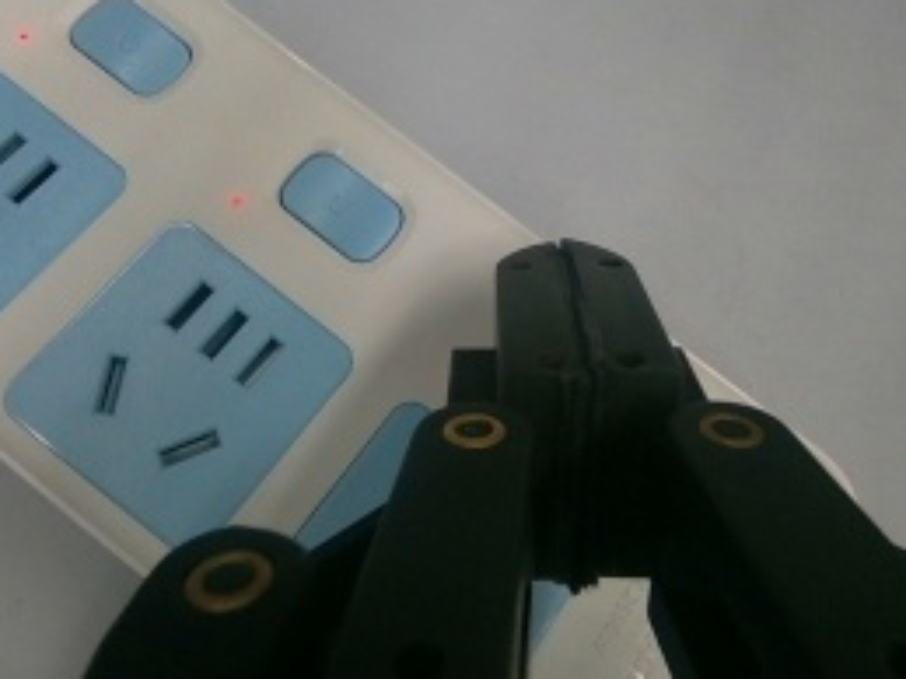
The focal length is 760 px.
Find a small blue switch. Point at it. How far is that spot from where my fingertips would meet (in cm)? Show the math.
Where the fingertips would meet: pixel (554, 309), depth ≈ 11.4 cm
Small blue switch: pixel (127, 40), depth ≈ 11.9 cm
Ahead = object depth - fingertip depth = 11.9 - 11.4 = 0.5 cm
Right of the fingertips ≈ -6.7 cm
Down from the fingertips ≈ -4.2 cm
Straight-line distance = √(ahead² + right² + down²) = √(0.5² + (-6.7)² + (-4.2)²) = 7.9 cm
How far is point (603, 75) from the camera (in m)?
0.16
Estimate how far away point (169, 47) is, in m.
0.12
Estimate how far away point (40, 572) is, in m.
0.12
